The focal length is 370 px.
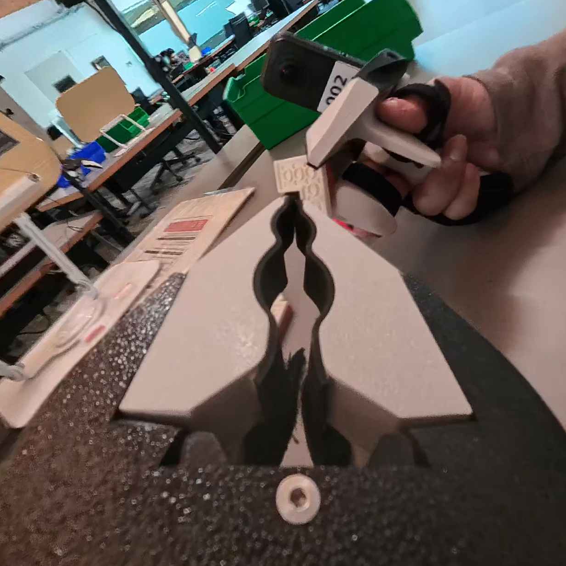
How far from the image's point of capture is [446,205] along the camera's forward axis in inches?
8.80

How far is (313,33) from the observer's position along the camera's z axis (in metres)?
0.63

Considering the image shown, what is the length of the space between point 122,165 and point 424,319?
72.14 inches

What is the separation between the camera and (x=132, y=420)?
0.07 m

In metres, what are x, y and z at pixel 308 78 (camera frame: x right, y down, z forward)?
(0.019, -0.153, 0.260)

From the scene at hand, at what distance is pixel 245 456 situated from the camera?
21.8cm

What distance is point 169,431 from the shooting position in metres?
0.07

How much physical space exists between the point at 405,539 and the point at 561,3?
0.58 meters

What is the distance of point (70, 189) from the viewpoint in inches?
73.15

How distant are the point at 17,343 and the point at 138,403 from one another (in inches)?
136.65

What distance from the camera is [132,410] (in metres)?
0.07

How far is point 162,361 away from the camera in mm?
76

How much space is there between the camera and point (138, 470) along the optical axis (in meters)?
0.06

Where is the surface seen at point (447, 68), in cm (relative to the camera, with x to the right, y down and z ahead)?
(20.7, -27.1, 43.2)

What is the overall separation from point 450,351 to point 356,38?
543mm

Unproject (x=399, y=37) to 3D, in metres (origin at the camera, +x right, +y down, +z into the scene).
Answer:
(0.165, -0.348, 0.483)
